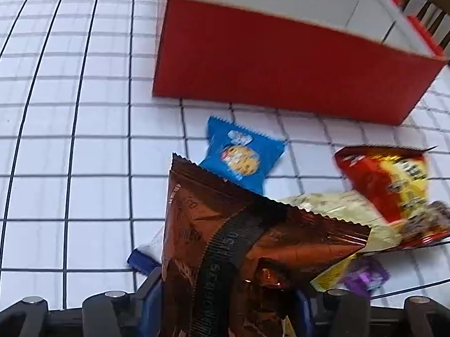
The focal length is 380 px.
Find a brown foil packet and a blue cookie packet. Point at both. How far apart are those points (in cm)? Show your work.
Brown foil packet: pixel (236, 249), depth ≈ 12.0 cm
Blue cookie packet: pixel (242, 156), depth ≈ 27.6 cm
Offset across the image ≈ 4.3 cm
Depth offset = 27.6 - 12.0 = 15.6 cm
Straight-line distance = √(offset across the image² + depth offset²) = √(4.3² + 15.6²) = 16.2 cm
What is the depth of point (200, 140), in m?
0.323
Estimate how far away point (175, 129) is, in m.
0.323
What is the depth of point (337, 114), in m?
0.382
